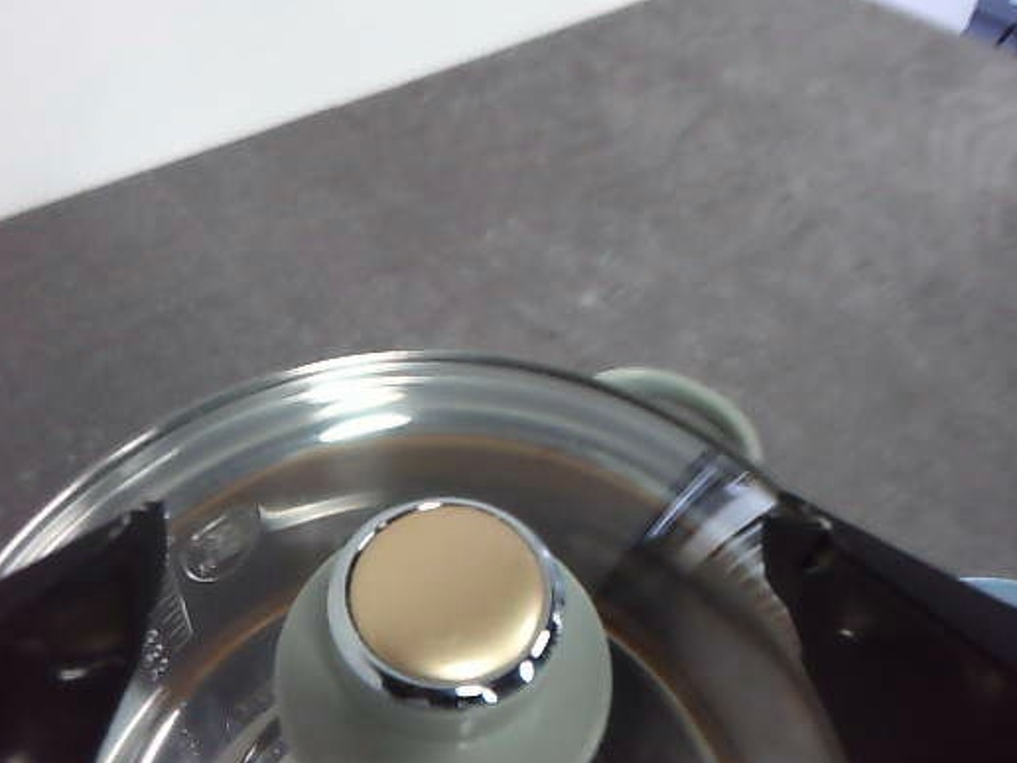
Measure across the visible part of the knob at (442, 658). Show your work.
Physical span ≈ 7.3 cm
Edge pixels: (276, 658), (608, 658)
Apparent span = 608 - 276 = 332 px
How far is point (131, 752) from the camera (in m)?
0.240
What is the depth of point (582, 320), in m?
0.528
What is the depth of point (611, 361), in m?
0.503
